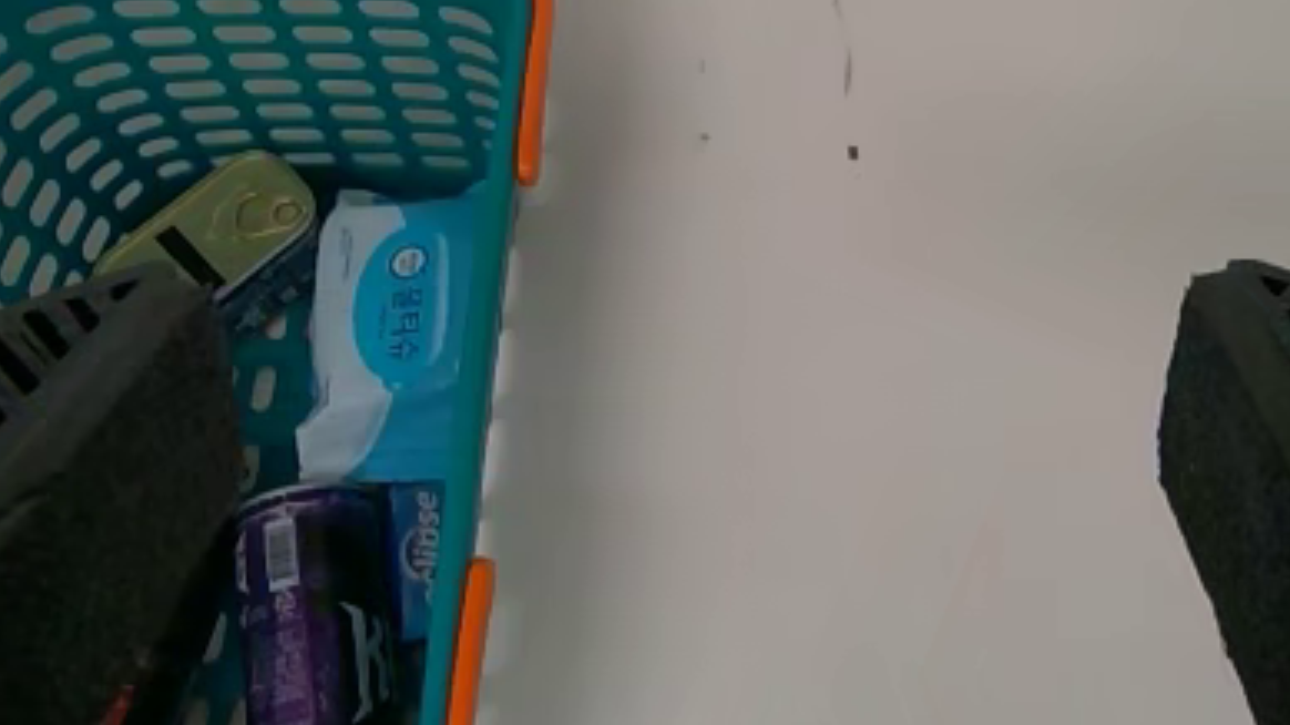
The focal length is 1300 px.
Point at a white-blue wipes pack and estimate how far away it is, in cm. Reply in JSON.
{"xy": [397, 257], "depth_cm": 58.3}
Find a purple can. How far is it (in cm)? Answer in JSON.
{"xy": [320, 696], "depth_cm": 48.8}
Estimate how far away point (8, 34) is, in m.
0.526
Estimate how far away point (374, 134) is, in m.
0.612
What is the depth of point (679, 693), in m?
0.412
